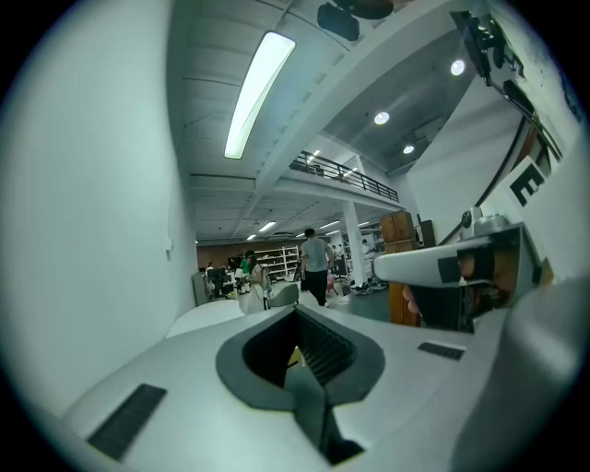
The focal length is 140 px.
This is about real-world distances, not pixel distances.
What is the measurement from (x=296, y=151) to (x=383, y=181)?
6997mm

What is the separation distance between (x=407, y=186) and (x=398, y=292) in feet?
27.610

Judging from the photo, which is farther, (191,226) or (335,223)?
(335,223)

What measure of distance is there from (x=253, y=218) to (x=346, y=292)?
12.083 ft

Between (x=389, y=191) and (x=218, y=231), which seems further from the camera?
(x=389, y=191)

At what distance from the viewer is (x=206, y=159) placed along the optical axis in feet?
5.165

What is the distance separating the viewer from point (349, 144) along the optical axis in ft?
15.215

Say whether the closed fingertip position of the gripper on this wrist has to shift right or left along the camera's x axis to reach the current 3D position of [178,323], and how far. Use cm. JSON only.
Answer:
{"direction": "left", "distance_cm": 82.3}

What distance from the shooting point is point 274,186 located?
2.449 m

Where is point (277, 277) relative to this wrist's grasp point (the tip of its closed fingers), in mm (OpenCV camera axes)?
(-690, 1626, 5632)

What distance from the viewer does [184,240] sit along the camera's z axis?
151.4cm

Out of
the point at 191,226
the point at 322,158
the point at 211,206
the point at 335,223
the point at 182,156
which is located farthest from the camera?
the point at 335,223

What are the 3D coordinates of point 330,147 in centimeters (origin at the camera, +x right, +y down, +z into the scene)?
(142.1, -345.1, 467.5)

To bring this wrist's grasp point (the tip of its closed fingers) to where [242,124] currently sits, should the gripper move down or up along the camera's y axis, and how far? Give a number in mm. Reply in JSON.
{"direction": "up", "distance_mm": 969}

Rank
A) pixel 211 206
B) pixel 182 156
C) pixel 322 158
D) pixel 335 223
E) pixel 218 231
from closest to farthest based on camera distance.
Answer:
pixel 182 156 → pixel 211 206 → pixel 322 158 → pixel 218 231 → pixel 335 223

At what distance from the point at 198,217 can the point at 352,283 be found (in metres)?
5.033

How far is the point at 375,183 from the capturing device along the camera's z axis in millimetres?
5328

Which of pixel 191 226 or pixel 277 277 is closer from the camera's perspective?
pixel 191 226

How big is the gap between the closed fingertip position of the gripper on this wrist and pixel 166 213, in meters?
1.269

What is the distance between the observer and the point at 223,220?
4.169 metres

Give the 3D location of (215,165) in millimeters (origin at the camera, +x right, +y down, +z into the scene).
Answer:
(-1145, -1061, 1763)

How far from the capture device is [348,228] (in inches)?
143.10

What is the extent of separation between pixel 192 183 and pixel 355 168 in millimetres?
5969

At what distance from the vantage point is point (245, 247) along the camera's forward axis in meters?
5.701

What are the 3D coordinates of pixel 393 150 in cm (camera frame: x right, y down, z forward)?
(457.8, -398.1, 496.6)

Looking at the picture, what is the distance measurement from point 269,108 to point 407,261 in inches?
65.52

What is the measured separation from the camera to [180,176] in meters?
1.199
